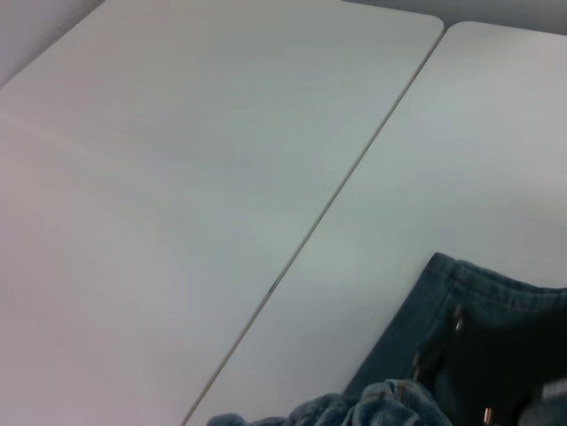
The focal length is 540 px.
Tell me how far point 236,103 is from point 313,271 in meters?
0.288

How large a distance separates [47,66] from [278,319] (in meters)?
0.607

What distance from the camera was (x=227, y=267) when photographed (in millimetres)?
564

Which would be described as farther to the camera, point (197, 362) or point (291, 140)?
point (291, 140)

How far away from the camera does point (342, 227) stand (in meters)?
0.566

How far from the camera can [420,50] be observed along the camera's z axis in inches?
28.13

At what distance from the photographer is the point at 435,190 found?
0.573m

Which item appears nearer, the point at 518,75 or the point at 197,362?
the point at 197,362

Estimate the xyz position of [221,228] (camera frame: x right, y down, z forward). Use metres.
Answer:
(-0.062, 0.015, 0.597)

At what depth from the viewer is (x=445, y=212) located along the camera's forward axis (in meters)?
0.553

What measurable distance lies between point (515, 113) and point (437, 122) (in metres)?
0.085

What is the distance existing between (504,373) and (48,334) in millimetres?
432

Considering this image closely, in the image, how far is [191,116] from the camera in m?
0.723

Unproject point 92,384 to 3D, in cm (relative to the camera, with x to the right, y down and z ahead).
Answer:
(-17.4, 15.9, 51.2)

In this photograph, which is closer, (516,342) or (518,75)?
(516,342)

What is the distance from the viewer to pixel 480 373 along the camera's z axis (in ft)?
1.438

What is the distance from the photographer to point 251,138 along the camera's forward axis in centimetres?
67.5

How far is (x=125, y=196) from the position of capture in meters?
0.656

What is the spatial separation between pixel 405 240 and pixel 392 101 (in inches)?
8.12

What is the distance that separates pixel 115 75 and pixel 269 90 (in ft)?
0.826

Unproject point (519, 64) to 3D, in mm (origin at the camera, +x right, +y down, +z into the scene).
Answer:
(294, -184, 663)
